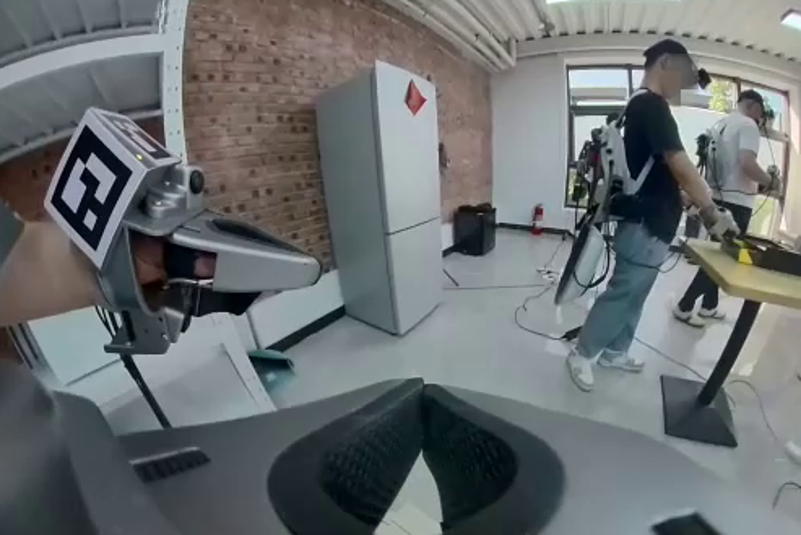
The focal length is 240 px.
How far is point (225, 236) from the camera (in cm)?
13.1
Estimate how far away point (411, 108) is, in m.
1.15
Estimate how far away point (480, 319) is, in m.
1.61
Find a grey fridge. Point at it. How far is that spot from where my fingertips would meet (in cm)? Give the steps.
Where the fingertips would meet: pixel (413, 378), depth ~ 10.7 cm
Grey fridge: pixel (387, 191), depth ~ 114.1 cm
Forward = object depth - fingertip depth = 114.1 - 10.7 = 103.4 cm
Right of the fingertips ~ -19.0 cm
Down from the fingertips ~ -40.1 cm
Straight-line distance = sqrt(forward**2 + right**2 + down**2) = sqrt(103.4**2 + (-19.0)**2 + (-40.1)**2) = 112.5 cm
